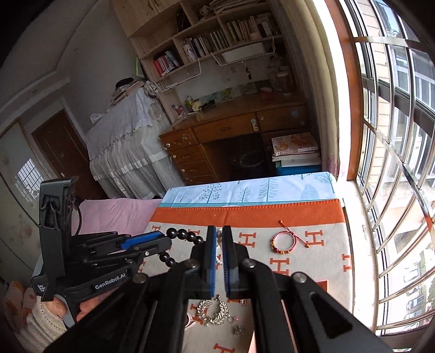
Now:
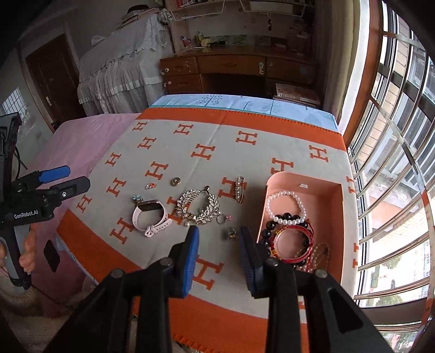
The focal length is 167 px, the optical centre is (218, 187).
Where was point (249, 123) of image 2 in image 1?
[248, 221]
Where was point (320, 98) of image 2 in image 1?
[316, 142]
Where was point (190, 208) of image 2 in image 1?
[207, 313]
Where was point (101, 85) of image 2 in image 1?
[111, 164]
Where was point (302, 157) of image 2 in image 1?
[297, 249]
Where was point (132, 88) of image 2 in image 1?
[141, 166]
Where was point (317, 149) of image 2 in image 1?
[313, 233]
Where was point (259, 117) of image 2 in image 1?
[256, 210]
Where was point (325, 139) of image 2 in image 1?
[321, 215]
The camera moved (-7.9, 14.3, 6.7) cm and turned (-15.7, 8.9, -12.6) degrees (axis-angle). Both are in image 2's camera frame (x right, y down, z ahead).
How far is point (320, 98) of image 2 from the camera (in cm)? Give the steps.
In image 1: (316, 142)
Lens distortion: too large to triangulate
Depth: about 71.4 cm
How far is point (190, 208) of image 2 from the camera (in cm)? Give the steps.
In image 1: (207, 313)
Lens distortion: too large to triangulate
Depth: about 28.7 cm
